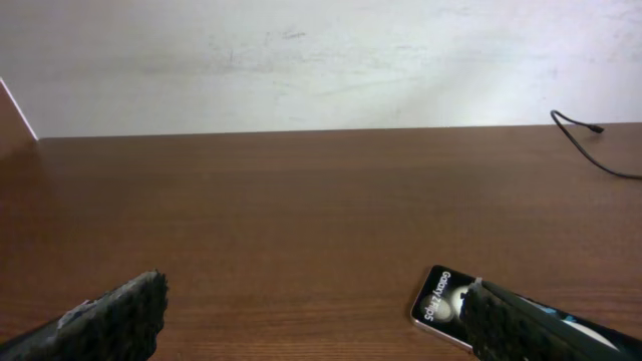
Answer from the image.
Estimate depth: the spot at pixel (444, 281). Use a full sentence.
From the viewpoint of this photo, the spot at pixel (444, 281) is 29.6 cm away.
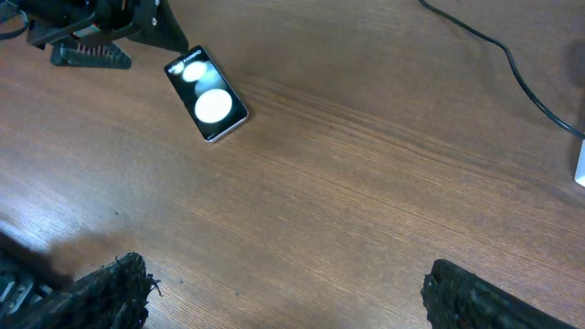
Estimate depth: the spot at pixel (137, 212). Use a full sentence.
From the viewpoint of this photo, the spot at pixel (137, 212) is 39.7 cm away.
